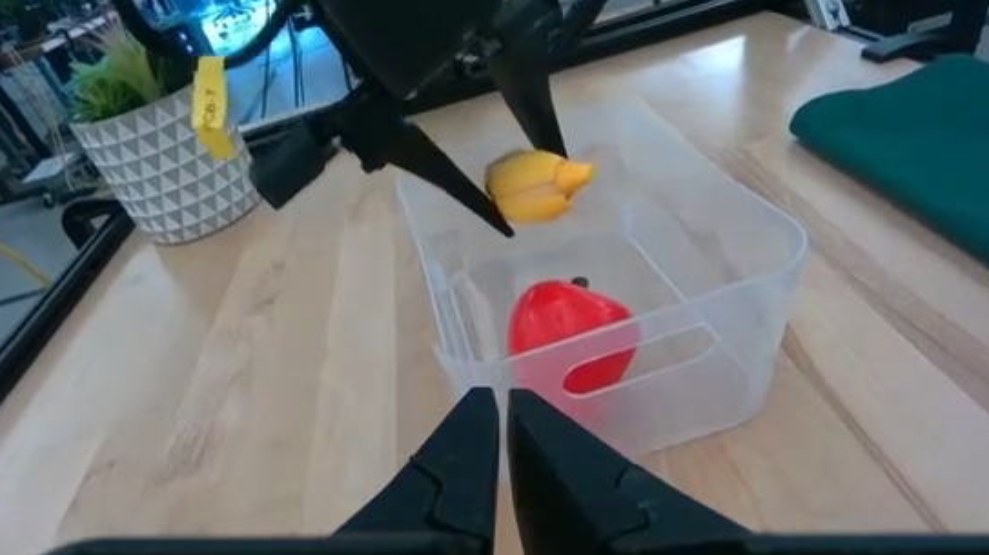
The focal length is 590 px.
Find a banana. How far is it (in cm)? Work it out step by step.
Position in the image: (538, 181)
Opposite edges: (540, 151), (540, 221)
Size in the image = 221 - 151 = 70 px
Actual size ≈ 2.9 cm
Distance from the camera = focal length × actual size / size in the image = 590 × 2.9 / 70 = 24.4 cm
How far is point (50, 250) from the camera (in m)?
2.904
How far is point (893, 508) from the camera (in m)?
0.198
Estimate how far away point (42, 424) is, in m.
0.380
